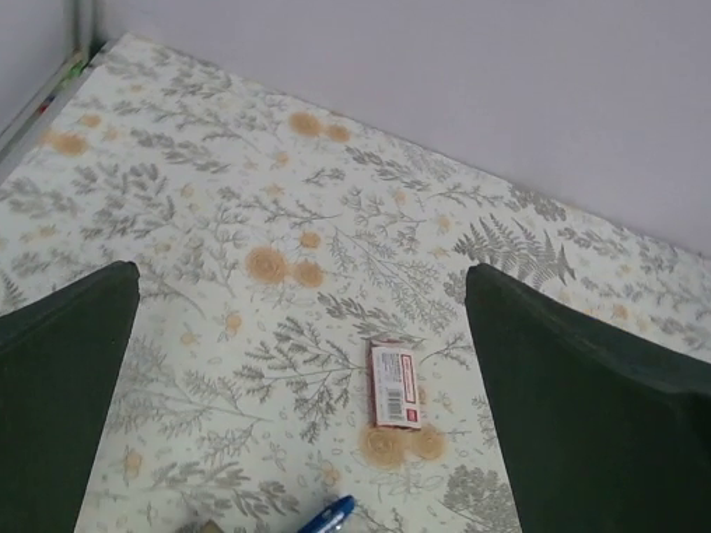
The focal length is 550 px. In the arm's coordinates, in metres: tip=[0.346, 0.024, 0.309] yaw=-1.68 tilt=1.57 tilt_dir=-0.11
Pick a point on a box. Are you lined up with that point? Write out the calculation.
Box: pixel (395, 382)
Where the gripper would land, going straight down: (173, 498)
Error right in the image: about 0.167 m
Error up in the image: about 0.094 m
Image right, in the arm's axes = (cos(yaw), sin(yaw)) = (cos(-1.68), sin(-1.68)) = (-0.109, -0.994)
Image up, in the arm's axes = (-sin(yaw), cos(yaw)) = (0.994, -0.109)
Move = error right * image right + error up * image up = 0.167 * (-0.109, -0.994) + 0.094 * (0.994, -0.109) = (0.075, -0.176) m
Goal = tip + move = (0.346, 0.024) + (0.075, -0.176) = (0.421, -0.152) m
Length of the move = sqrt(0.075^2 + (-0.176)^2) = 0.191 m
Lined up (within 0.02 m)? 0.191 >= 0.02, so no
